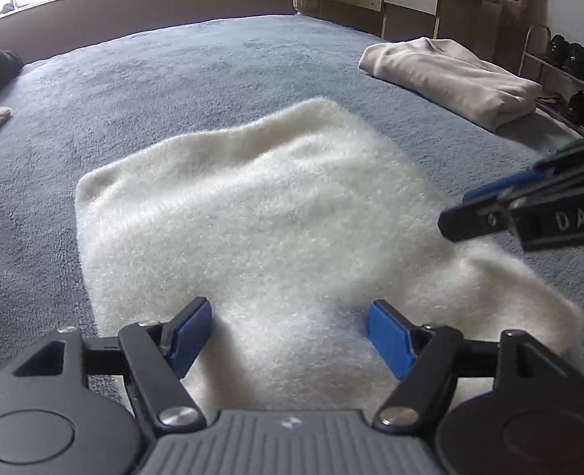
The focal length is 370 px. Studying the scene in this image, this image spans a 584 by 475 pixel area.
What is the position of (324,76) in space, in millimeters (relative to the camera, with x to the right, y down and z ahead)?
(51, -247, 534)

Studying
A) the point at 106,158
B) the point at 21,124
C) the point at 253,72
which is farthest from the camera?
the point at 253,72

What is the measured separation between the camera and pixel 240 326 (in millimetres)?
150

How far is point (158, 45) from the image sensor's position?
0.715 meters

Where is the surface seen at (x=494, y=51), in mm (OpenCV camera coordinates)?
(893, -802, 1307)

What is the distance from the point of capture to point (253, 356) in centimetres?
13.9

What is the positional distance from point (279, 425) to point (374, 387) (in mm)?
82

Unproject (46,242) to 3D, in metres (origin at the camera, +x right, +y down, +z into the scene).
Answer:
(-0.195, 0.006, 0.250)

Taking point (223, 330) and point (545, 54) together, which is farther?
point (545, 54)

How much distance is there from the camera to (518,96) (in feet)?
1.545

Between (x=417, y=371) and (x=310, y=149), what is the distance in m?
0.206

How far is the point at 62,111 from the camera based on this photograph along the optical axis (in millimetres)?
441

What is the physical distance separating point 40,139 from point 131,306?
14.14 inches

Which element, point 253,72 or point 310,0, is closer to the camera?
point 253,72

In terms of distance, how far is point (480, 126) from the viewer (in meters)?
0.440

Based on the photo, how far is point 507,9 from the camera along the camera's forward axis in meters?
1.167

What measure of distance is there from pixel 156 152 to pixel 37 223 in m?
0.125

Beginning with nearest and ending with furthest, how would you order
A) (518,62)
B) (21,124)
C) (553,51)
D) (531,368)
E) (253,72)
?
(531,368) → (21,124) → (253,72) → (553,51) → (518,62)

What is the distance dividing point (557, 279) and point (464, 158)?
0.169 m

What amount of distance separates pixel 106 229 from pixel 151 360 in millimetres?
159

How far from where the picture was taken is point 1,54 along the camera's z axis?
57.7 cm

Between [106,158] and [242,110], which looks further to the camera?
[242,110]

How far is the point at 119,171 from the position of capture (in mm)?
263
